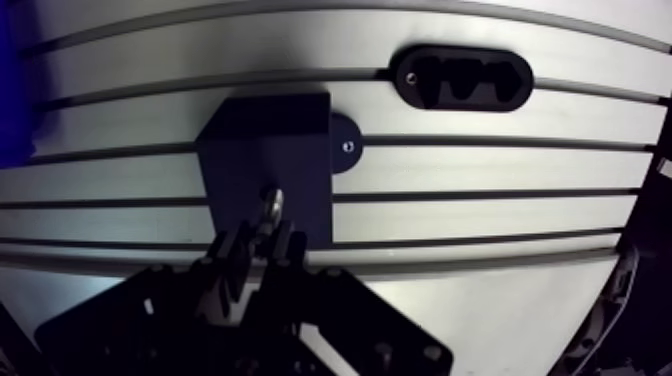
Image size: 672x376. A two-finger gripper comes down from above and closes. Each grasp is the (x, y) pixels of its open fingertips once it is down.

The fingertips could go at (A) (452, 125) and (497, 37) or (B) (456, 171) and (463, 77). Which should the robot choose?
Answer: A

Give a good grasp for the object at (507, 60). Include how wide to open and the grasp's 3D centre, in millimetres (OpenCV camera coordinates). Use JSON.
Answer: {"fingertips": [[463, 122], [470, 41]], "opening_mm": 59, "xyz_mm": [92, -79, 242]}

